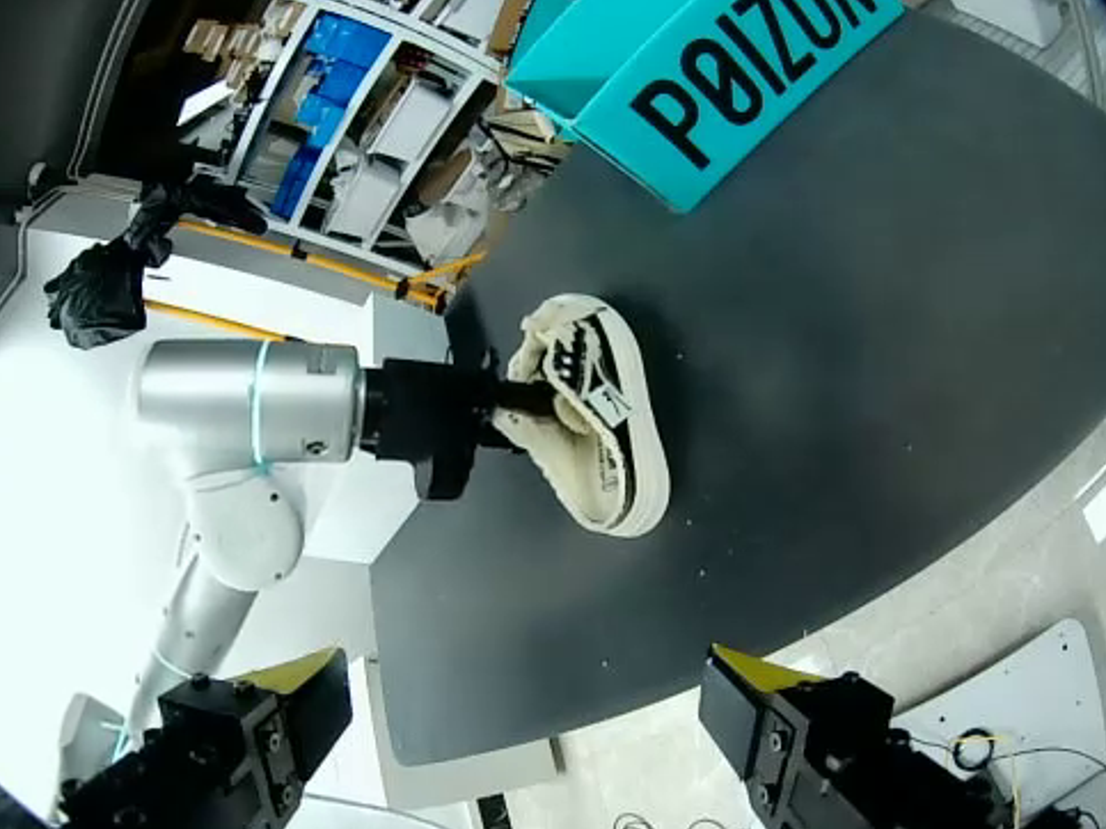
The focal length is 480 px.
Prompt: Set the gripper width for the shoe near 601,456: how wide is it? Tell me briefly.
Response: 12.4 cm, roughly.

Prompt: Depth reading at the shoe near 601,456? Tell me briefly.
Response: It's 39.5 cm away.

